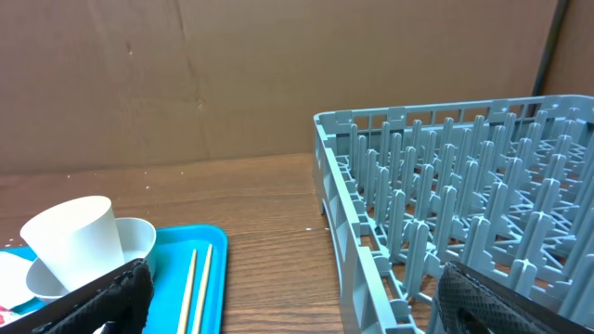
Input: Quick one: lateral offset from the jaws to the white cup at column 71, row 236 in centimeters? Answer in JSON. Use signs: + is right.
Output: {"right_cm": -21.0}
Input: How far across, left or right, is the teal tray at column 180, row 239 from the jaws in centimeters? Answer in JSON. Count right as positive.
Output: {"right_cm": -15.1}
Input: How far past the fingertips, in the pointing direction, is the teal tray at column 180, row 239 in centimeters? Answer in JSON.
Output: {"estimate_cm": 24.5}
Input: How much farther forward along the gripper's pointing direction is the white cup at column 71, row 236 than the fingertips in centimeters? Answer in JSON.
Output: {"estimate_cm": 15.3}
